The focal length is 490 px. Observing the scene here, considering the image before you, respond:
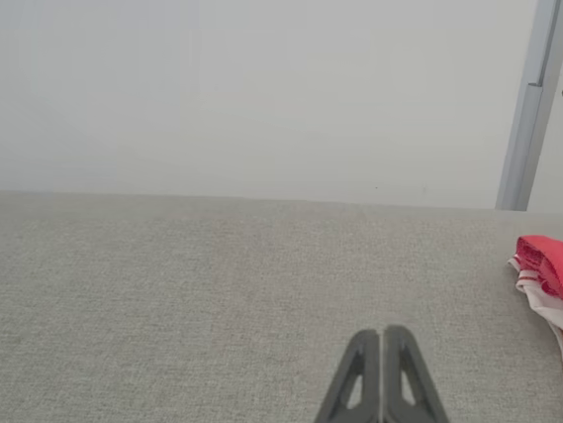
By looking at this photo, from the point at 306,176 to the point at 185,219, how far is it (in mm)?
269

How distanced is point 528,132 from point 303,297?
18.59 inches

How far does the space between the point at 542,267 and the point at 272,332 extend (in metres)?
0.168

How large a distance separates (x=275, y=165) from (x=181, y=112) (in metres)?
0.127

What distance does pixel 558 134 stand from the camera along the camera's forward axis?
0.624 m

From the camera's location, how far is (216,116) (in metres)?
0.625

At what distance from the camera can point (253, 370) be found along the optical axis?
0.254m

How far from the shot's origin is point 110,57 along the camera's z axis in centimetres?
60.4

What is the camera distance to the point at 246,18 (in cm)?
57.6

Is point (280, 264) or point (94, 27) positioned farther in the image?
point (94, 27)

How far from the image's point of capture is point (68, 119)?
638 millimetres

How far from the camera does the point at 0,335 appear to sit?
0.939 ft

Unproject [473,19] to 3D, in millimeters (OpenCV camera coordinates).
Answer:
(224, -226, 560)

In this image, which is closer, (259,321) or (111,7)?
(259,321)

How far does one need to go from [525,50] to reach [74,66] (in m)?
0.529

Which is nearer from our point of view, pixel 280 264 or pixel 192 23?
pixel 280 264

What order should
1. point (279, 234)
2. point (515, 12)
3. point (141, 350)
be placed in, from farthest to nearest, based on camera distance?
point (515, 12)
point (279, 234)
point (141, 350)

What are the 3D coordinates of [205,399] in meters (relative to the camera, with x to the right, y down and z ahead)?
(-0.037, 0.091, 0.239)

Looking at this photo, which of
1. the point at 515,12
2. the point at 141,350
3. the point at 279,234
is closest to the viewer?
the point at 141,350

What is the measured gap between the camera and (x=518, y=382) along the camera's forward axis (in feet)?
0.779

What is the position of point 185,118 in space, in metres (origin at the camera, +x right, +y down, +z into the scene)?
(-0.113, -0.111, 0.628)

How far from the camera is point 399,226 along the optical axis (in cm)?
40.4

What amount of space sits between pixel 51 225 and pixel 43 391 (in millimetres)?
181
